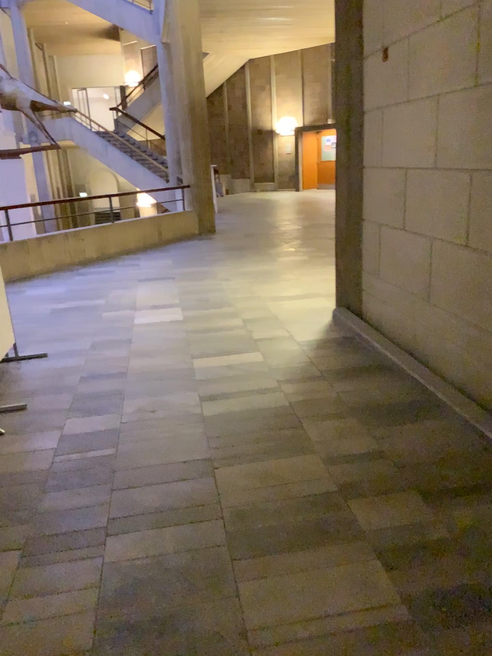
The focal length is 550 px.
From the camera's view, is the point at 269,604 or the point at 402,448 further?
the point at 402,448

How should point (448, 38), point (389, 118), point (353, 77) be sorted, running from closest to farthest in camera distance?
1. point (448, 38)
2. point (389, 118)
3. point (353, 77)

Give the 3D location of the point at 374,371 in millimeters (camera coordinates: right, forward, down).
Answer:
(818, 3451, 321)

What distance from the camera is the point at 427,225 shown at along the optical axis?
10.9ft

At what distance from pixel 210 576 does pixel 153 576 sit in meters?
0.19

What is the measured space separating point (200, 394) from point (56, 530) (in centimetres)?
131

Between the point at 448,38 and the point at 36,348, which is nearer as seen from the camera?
the point at 448,38

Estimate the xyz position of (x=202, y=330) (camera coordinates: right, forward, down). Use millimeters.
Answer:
(-347, 4461, 80)

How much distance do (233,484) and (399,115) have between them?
259cm

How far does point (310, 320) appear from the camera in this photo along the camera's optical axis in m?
4.50

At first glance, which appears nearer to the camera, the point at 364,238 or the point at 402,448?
the point at 402,448

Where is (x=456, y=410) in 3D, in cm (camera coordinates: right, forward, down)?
(110, 285, 47)

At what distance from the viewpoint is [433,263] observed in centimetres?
332

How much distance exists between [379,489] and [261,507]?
0.50m

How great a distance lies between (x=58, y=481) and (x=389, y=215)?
2.76 m

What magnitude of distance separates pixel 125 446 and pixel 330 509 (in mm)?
1109

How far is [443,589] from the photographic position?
1.74 metres

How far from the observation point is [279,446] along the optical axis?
2660 mm

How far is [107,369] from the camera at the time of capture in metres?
3.77

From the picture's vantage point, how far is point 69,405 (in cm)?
323

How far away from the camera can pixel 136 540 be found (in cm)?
205

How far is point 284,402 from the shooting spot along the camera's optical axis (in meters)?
3.12

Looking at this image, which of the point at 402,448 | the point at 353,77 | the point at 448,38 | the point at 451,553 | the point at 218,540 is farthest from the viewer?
the point at 353,77
